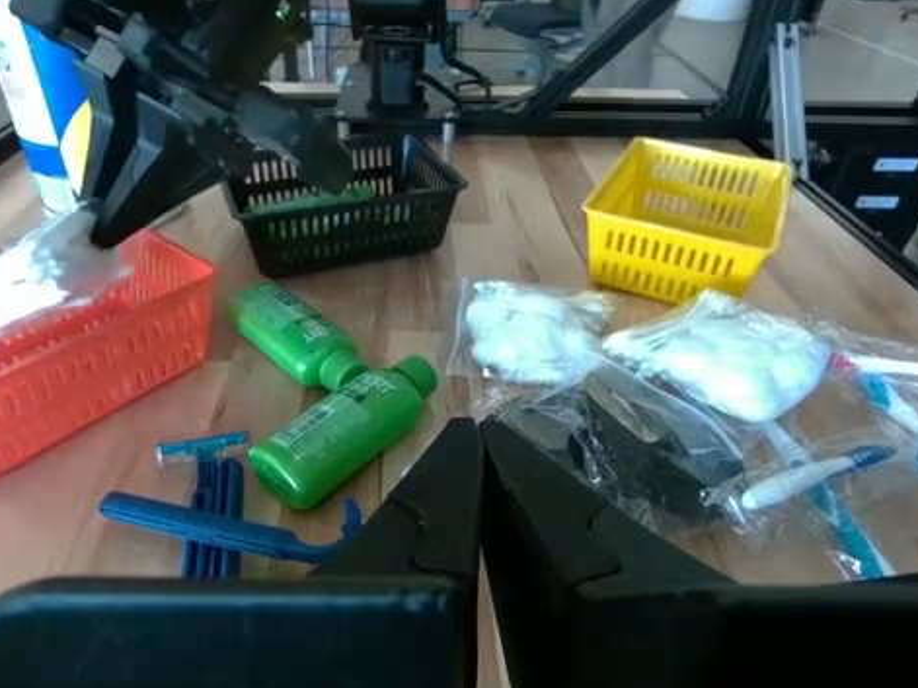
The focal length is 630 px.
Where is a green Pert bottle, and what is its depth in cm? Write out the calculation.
Pixel: (365, 416)
Edge pixels: (327, 396), (371, 460)
Span in pixels = sqrt((371 - 327)**2 + (460 - 396)**2) = 78 px
Actual span ~ 3.6 cm
Depth = focal length * actual span / span in pixels = 630 * 3.6 / 78 = 29.1 cm
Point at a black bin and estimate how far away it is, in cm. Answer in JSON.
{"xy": [318, 238], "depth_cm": 42.0}
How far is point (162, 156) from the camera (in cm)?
28.6
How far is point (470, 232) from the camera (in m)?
0.491
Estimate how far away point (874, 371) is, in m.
0.309
